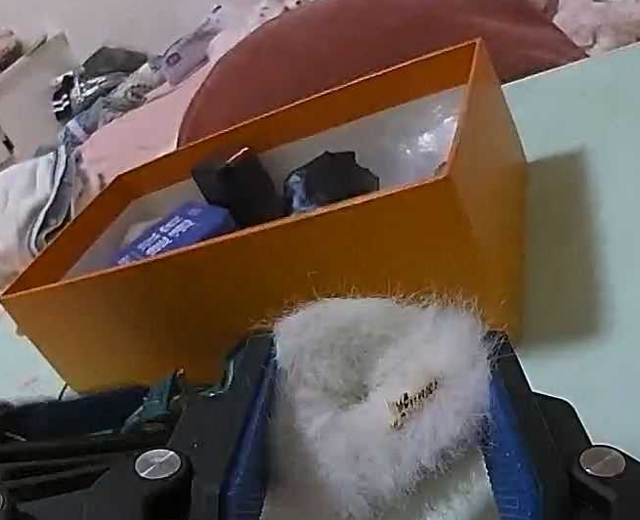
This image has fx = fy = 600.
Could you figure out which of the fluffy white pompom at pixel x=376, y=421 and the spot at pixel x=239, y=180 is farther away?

spot at pixel x=239, y=180

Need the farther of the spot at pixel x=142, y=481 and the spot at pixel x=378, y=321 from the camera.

spot at pixel x=378, y=321

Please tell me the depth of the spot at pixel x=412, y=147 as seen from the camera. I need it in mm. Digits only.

274

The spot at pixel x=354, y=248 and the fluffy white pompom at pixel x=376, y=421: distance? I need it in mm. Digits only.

88

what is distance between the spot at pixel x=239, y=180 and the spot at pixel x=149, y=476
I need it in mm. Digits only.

234

